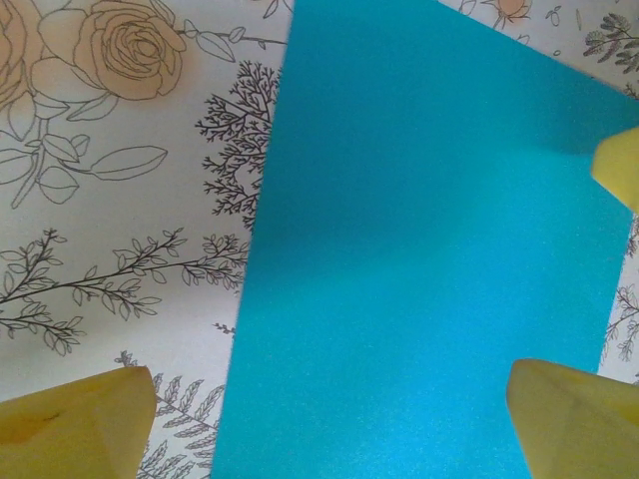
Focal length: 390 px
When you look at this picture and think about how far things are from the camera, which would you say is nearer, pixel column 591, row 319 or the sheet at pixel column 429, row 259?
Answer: The sheet at pixel column 429, row 259
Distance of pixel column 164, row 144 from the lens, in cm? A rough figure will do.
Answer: 11 centimetres
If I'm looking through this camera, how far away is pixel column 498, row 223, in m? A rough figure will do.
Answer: 0.16 metres
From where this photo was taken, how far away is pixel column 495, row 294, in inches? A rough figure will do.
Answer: 7 inches
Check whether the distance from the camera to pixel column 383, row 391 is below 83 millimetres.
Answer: Nope
